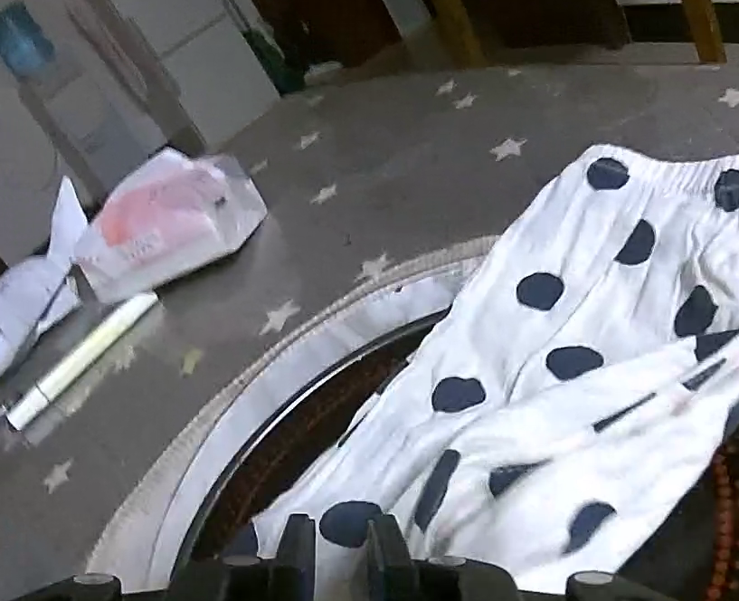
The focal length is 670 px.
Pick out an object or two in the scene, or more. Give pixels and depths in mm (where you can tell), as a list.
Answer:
- white tube [81, 361]: 438 mm
- garment [609, 365]
- plastic-wrapped tissue pack [175, 223]: 425 mm

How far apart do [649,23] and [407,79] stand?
6.151 ft

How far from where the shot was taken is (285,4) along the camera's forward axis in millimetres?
3408

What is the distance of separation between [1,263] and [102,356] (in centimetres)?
314.6

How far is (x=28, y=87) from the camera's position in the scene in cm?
293.2

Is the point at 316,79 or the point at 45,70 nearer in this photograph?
the point at 45,70

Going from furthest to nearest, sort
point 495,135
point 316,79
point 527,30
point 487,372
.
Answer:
point 316,79, point 527,30, point 495,135, point 487,372

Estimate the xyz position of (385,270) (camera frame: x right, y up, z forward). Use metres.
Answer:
(0.009, 0.016, 0.358)

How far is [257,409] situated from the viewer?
317mm

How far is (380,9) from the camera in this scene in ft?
10.90

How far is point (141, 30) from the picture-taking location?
282.5 cm

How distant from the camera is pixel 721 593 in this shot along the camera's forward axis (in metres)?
0.15

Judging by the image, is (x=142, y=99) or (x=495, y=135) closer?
(x=495, y=135)

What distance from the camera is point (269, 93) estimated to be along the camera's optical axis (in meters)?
3.33

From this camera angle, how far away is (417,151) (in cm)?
46.4

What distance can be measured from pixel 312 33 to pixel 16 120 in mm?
1620

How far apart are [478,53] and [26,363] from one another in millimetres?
1553

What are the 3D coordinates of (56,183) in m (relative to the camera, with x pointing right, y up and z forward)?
(-1.596, 0.633, 3.156)
